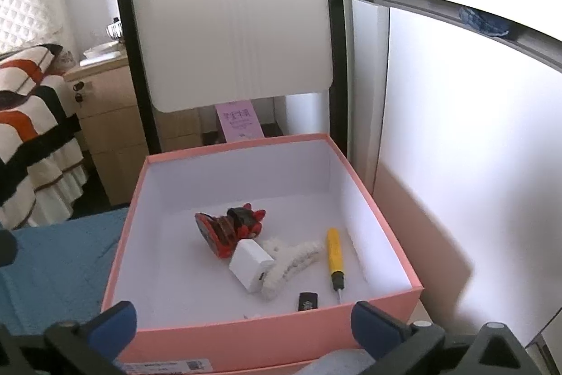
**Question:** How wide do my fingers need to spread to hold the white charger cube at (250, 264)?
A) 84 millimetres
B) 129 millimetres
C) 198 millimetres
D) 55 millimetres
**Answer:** D) 55 millimetres

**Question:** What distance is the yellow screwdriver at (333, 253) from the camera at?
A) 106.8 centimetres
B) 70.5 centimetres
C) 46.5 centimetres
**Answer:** C) 46.5 centimetres

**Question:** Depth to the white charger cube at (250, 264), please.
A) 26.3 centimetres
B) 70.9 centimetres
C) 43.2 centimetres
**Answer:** C) 43.2 centimetres

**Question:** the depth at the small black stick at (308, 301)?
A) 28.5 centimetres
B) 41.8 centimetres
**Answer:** B) 41.8 centimetres

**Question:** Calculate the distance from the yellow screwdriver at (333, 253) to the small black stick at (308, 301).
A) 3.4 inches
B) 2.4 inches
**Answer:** A) 3.4 inches

